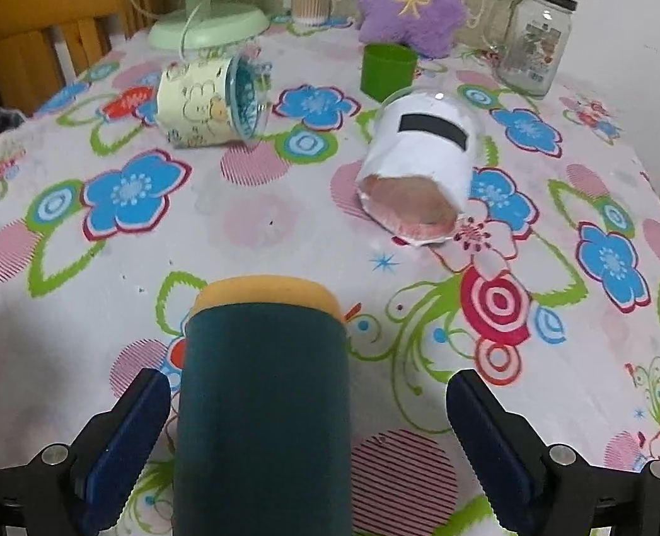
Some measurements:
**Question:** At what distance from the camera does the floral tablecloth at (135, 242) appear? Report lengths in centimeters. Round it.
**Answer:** About 22 centimeters

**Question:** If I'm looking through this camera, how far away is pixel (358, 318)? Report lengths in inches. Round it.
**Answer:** About 8 inches

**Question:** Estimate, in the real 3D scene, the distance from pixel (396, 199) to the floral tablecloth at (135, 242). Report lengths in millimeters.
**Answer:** About 163 millimeters

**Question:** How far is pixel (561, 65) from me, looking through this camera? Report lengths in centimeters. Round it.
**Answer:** About 47 centimeters

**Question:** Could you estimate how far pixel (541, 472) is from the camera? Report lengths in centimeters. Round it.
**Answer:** About 7 centimeters

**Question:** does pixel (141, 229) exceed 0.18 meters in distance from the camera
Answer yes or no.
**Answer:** Yes

